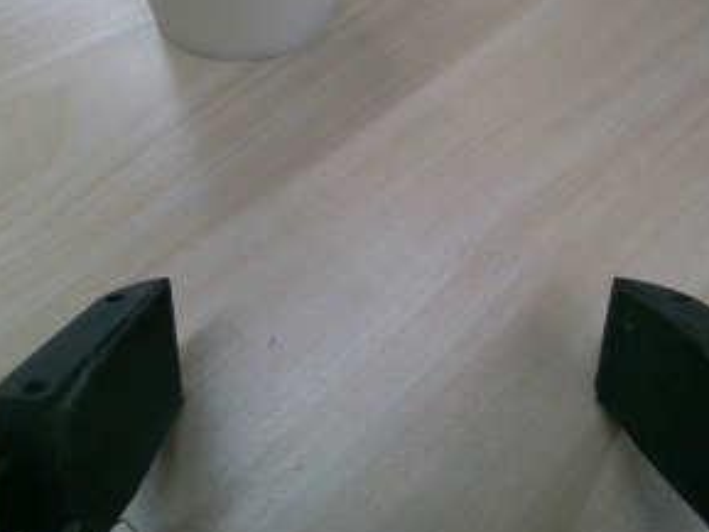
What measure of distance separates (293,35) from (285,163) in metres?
0.049

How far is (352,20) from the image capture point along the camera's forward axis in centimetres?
17.9

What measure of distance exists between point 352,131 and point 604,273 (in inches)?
2.96

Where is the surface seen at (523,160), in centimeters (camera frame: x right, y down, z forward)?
(4.4, -2.7, 14.1)

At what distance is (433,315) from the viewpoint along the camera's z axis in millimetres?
118

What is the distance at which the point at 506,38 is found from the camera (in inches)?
6.72

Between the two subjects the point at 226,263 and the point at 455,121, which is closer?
the point at 226,263

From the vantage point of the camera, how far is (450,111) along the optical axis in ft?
0.503

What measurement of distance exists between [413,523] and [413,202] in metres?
0.075

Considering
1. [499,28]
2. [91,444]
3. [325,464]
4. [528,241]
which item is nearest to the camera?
[91,444]

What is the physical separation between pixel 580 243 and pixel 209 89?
0.114 meters

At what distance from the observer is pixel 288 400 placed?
10.7 cm

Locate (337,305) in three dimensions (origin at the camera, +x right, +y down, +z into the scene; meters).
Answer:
(-0.004, 0.009, 0.119)

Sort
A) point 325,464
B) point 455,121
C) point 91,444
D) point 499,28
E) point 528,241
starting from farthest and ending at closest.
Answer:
point 499,28
point 455,121
point 528,241
point 325,464
point 91,444

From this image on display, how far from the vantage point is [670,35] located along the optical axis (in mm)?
166

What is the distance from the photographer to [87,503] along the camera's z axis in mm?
62

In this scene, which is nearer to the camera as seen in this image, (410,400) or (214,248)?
(410,400)

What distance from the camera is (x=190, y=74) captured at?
0.165m

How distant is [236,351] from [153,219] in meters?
0.043

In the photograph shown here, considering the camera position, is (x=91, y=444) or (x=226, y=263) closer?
(x=91, y=444)

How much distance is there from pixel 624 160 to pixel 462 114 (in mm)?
44

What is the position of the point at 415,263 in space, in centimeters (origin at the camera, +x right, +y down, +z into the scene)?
(1.4, -0.1, 12.5)

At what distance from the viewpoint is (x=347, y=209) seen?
0.135 meters
